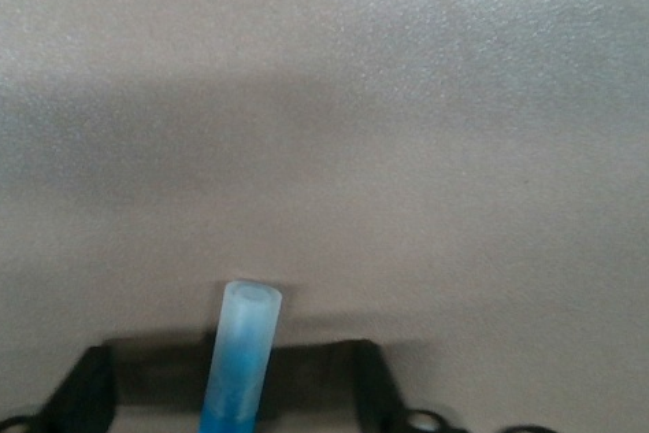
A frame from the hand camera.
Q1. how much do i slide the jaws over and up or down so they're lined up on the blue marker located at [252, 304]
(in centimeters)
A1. 0.6 right and 2.7 up

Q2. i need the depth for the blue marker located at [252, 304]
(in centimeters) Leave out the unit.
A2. 14.1

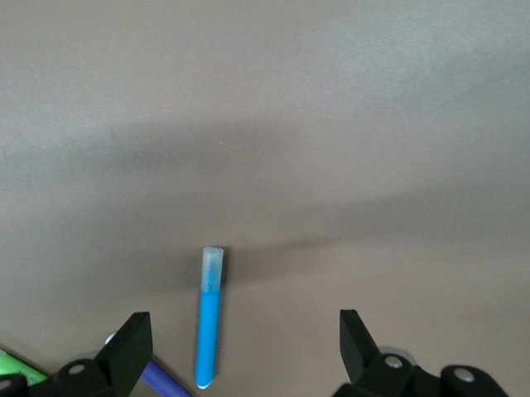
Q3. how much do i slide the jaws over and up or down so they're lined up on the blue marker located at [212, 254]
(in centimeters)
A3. 3.0 left and 0.8 up

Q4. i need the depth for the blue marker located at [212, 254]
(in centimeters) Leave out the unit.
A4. 24.8

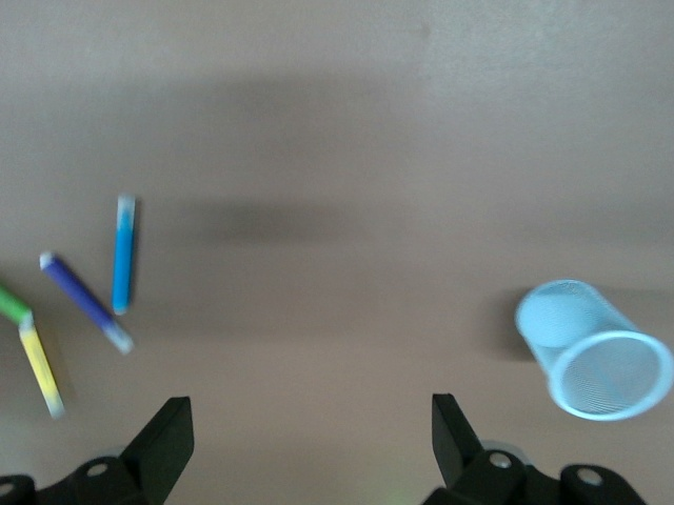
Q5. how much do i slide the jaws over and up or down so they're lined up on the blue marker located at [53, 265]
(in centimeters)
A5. 28.9 left and 1.7 up

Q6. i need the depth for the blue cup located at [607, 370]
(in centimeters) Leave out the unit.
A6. 37.6

